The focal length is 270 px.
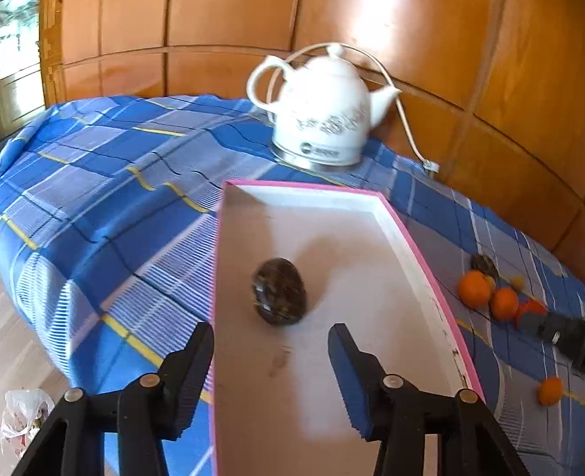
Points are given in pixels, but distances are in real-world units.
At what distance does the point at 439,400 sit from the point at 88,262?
24.1 cm

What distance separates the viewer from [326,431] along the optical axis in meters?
0.137

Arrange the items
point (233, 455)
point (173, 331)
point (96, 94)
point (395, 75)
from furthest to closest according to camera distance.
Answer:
point (96, 94) > point (395, 75) > point (173, 331) > point (233, 455)

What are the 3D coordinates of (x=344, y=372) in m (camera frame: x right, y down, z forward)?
(0.020, 0.048, 0.087)

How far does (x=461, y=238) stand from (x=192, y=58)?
723 mm

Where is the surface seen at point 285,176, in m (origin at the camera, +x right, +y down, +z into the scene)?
(-0.009, -0.086, 0.366)

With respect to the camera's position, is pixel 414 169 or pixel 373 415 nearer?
pixel 373 415

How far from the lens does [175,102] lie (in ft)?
1.932

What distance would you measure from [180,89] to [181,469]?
2.645 ft

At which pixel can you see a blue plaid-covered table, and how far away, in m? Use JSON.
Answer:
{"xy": [106, 198], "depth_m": 0.252}

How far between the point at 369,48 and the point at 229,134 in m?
0.329

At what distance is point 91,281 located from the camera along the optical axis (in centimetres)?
16.7

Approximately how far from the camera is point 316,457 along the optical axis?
0.403ft

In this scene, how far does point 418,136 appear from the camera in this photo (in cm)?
48.6

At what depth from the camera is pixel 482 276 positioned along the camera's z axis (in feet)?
0.782

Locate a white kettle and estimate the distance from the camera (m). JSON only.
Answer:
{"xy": [318, 115], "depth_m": 0.345}

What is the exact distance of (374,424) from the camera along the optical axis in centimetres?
6.0

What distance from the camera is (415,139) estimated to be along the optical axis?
491 mm

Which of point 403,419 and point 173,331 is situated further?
point 173,331
